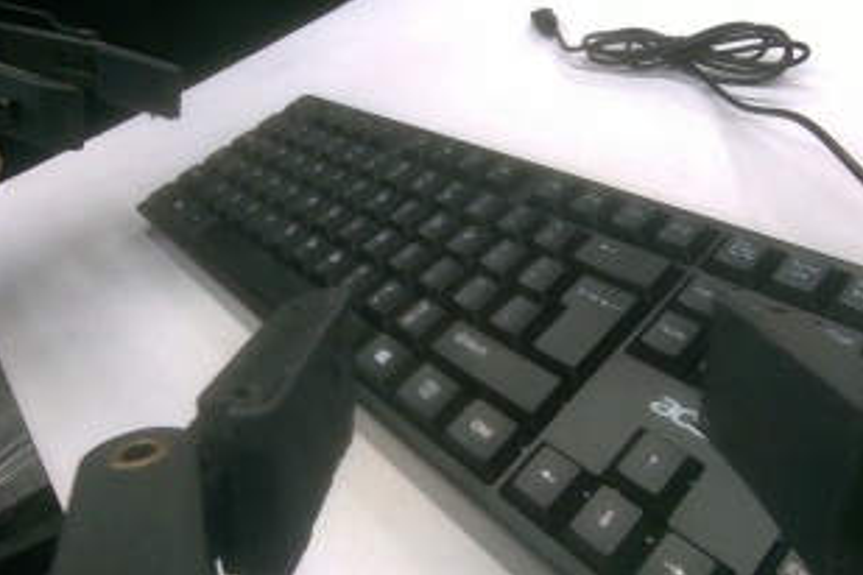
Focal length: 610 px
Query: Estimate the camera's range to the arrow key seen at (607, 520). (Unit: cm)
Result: 14 cm.
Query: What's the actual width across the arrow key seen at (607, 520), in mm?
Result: 14 mm.
